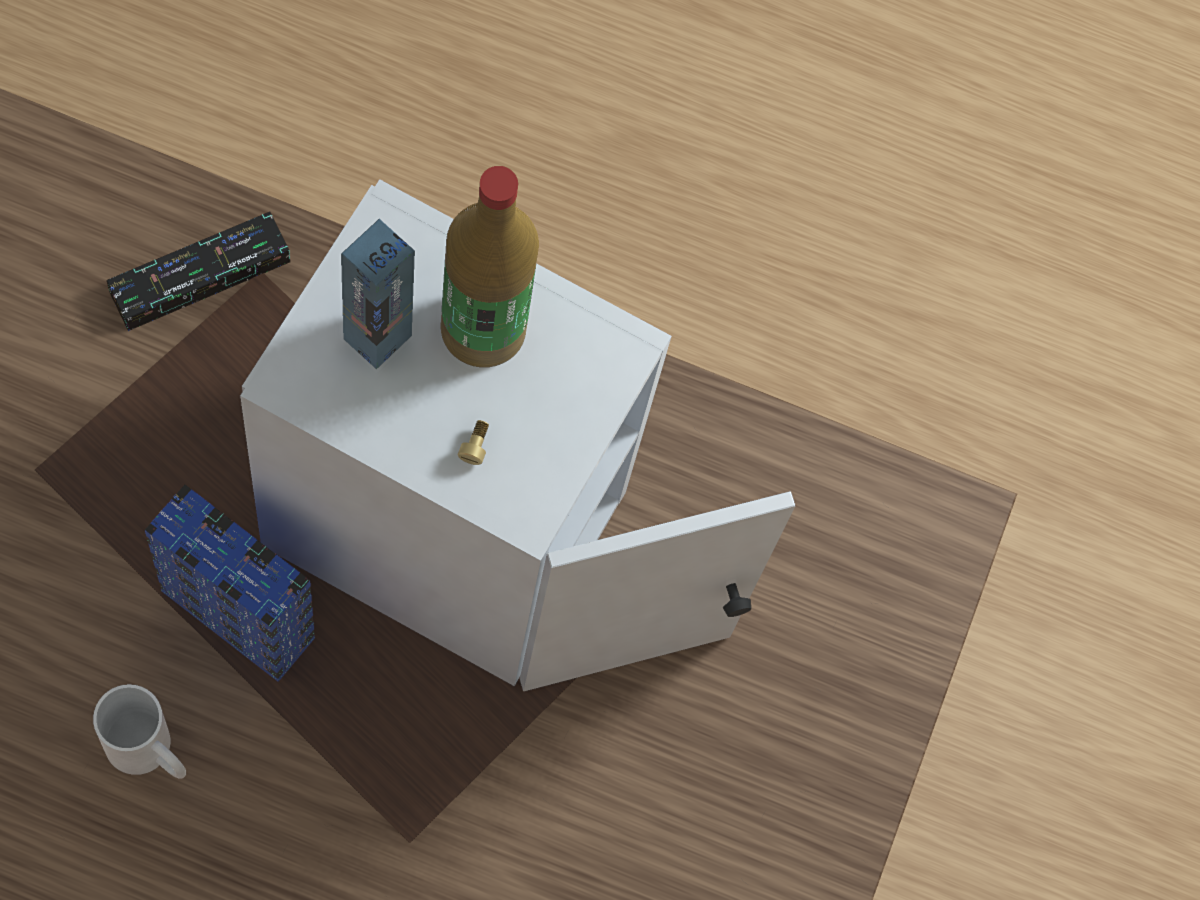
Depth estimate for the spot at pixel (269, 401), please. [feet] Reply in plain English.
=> About 7.4 ft from the camera.
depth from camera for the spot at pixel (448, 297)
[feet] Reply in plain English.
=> Close to 7.2 ft.
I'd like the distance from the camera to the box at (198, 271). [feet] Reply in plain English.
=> It's 9.0 ft away.
